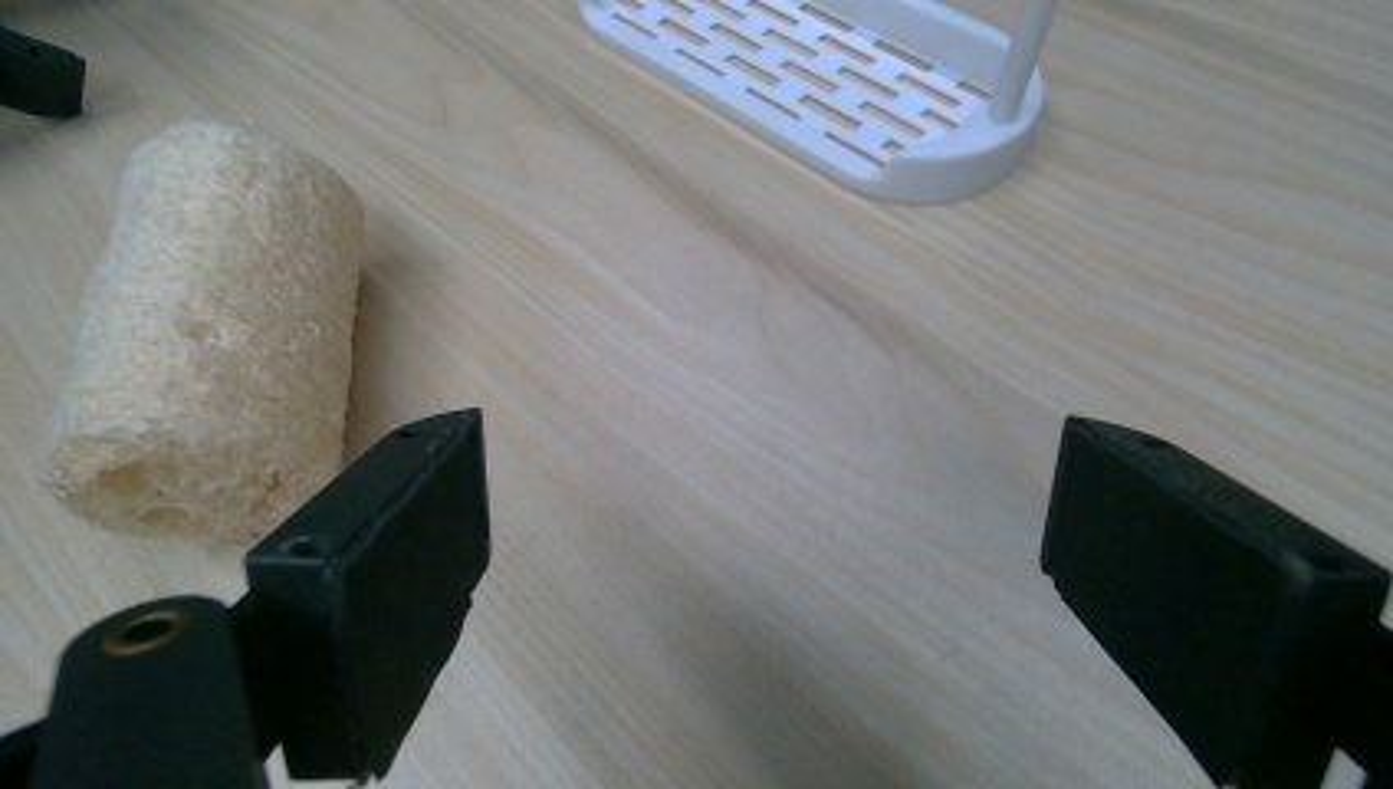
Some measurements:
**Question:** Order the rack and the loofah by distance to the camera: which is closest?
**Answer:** loofah

